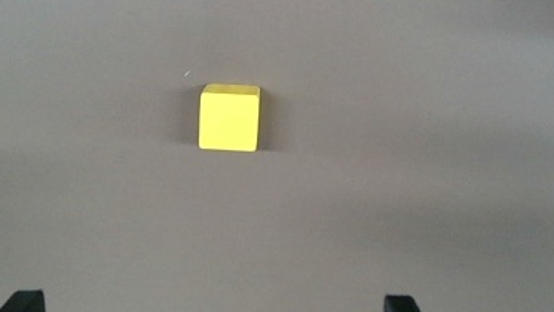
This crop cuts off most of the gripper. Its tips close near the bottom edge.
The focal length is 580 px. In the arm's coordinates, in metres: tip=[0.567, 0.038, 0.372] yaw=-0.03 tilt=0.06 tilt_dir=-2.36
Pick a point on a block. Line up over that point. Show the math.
Block: pixel (227, 118)
Going straight down, the gripper lands at: (257, 109)
Offset right in the picture ≈ -0.025 m
Offset up in the picture ≈ -0.008 m
Picture right, in the arm's axes = (cos(yaw), sin(yaw)) = (cos(-0.03), sin(-0.03)) = (1.000, -0.030)
Picture up, in the arm's axes = (-sin(yaw), cos(yaw)) = (0.030, 1.000)
Move = offset right × picture right + offset up × picture up = -0.025 × (1.000, -0.030) + (-0.008) × (0.030, 1.000) = (-0.025, -0.007) m
New position = tip + move = (0.567, 0.038) + (-0.025, -0.007) = (0.542, 0.031) m
Length of the move = √((-0.025)² + (-0.007)²) = 0.026 m
Lined up before the move (within 0.02 m)? 0.026 ≥ 0.02, so no
